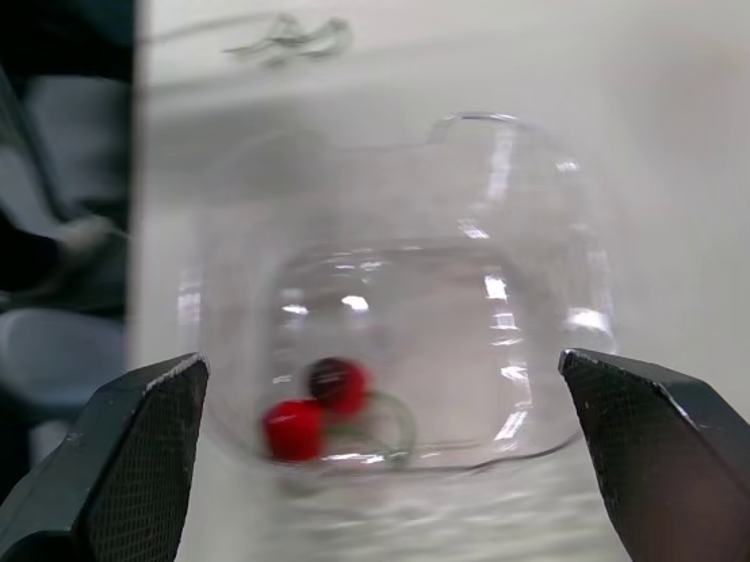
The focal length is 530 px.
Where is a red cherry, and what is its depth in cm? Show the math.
Pixel: (294, 420)
Edge pixels: (266, 431), (321, 431)
Apparent size = 321 - 266 = 55 px
Real size: about 2.6 cm
Distance from the camera = focal length * real size / apparent size = 530 * 2.6 / 55 = 25.1 cm
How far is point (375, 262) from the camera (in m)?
0.289
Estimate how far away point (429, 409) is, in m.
0.258
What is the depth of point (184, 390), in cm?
8.7
